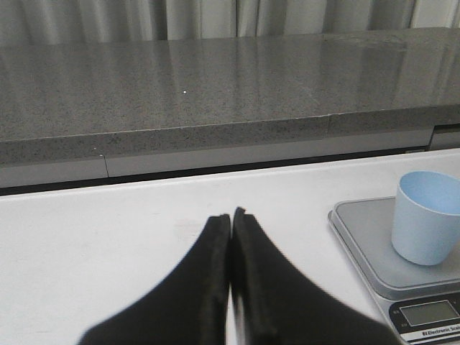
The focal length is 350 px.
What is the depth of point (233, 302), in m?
0.102
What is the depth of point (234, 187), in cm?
58.3
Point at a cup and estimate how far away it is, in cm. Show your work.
Location: (425, 226)
Edges: (423, 265), (430, 171)
Size in the image = √((430 − 423)² + (265 − 171)²) = 94 px
Real size ≈ 10.5 cm
Distance = focal length × real size ÷ size in the image = 350 × 10.5 ÷ 94 = 39.1 cm
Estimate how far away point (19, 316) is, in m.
0.381
